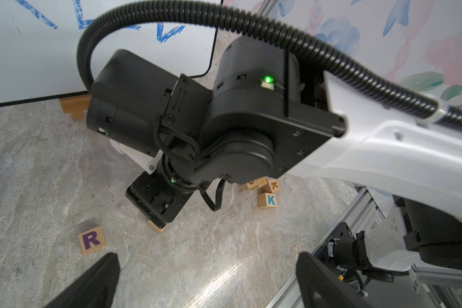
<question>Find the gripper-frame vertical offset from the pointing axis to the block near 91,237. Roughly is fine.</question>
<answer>down by 0.14 m</answer>
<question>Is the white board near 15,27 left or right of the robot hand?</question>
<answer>left</answer>
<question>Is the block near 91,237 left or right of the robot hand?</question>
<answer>left</answer>
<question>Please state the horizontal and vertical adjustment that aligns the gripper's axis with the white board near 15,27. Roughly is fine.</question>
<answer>left by 0.24 m; up by 0.11 m</answer>
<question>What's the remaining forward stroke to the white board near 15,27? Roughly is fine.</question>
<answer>around 0.21 m</answer>
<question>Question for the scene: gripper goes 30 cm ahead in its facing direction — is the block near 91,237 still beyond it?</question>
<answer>no</answer>
